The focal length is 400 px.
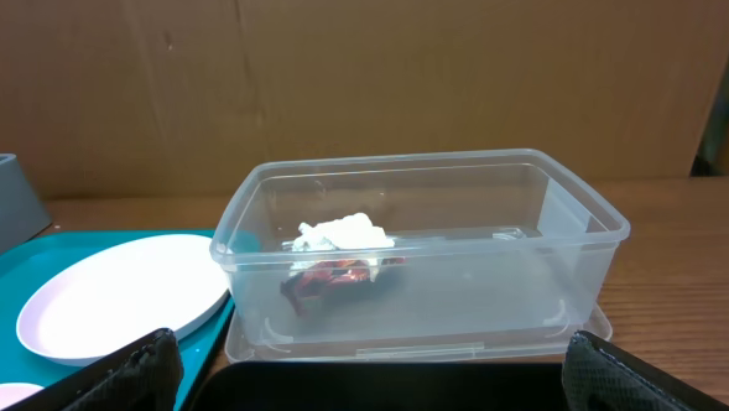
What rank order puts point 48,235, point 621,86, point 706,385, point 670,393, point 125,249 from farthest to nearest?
1. point 621,86
2. point 48,235
3. point 125,249
4. point 706,385
5. point 670,393

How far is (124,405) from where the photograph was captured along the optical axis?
76 mm

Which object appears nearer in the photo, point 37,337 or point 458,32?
point 37,337

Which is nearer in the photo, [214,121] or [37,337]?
[37,337]

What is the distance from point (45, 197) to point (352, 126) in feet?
1.689

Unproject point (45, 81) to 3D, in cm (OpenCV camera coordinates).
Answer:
(-44.9, -17.5, 56.6)

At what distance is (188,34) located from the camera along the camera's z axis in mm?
533

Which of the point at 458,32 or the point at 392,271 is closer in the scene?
the point at 392,271

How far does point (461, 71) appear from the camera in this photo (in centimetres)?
55.0

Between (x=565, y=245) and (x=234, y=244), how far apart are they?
0.248 metres

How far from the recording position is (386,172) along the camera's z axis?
0.445m

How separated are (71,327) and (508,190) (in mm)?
454

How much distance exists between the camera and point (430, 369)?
258 mm

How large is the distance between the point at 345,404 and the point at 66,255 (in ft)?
1.348

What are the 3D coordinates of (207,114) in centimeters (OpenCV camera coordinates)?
(-22.8, -13.2, 58.4)

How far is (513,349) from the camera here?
31.8 cm

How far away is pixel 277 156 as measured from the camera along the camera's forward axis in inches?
24.15

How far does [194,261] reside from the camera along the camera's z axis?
439 mm

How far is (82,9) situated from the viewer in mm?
521

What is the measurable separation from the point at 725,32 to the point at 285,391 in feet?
2.255

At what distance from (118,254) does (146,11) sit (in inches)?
12.43

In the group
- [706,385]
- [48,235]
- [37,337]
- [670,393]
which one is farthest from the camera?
[48,235]

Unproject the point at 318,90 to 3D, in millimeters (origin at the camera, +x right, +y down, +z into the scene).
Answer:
(-64, -161, 566)
